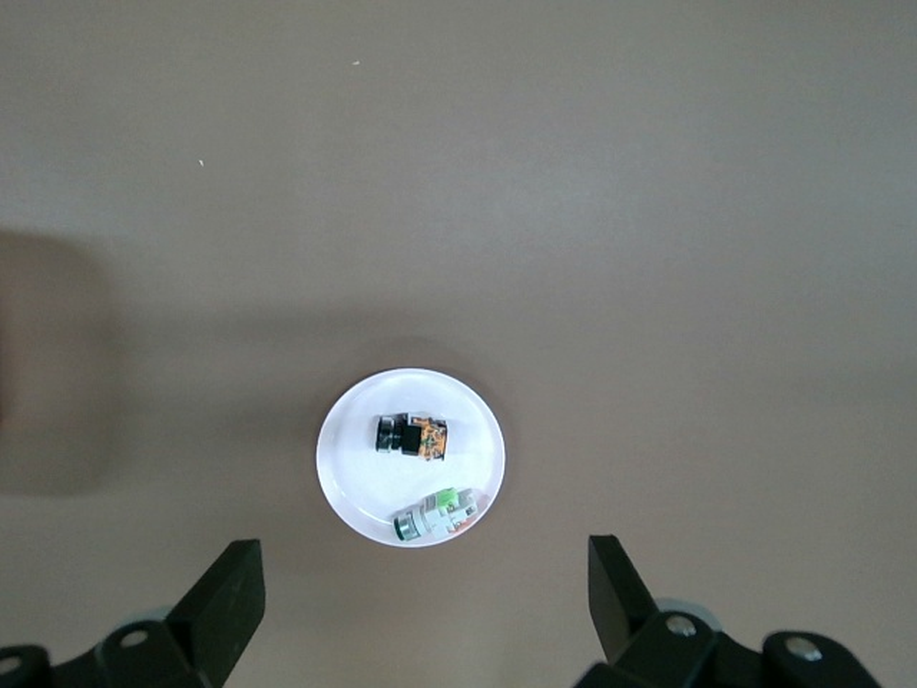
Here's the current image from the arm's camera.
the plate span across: 7.2 inches
